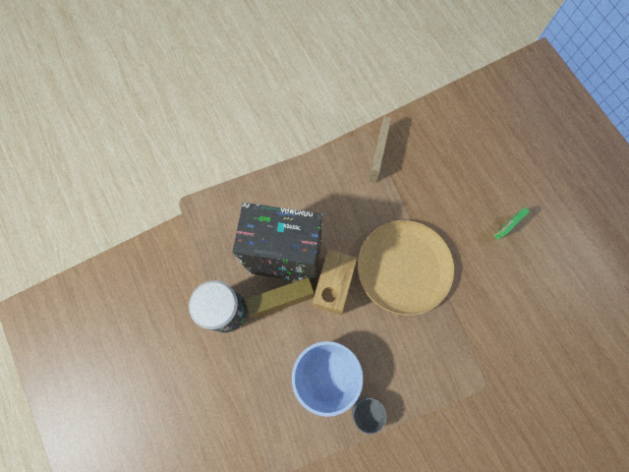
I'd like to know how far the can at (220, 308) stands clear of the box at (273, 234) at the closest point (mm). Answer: 39 mm
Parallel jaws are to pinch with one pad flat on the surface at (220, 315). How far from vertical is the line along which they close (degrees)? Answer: 0°
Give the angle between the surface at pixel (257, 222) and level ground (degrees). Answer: 0°
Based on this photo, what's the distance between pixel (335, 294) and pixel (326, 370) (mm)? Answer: 130 mm
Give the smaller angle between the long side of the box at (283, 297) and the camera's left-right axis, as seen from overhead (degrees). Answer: 19°
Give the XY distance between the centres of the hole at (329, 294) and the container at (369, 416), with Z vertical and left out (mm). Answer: 197 mm
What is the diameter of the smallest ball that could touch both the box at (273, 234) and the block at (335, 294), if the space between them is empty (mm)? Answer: 8 mm
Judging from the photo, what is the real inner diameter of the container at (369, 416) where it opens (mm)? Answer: 50 mm
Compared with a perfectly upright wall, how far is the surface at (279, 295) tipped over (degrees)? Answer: 90°
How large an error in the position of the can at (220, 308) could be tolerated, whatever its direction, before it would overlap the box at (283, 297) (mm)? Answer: 5 mm
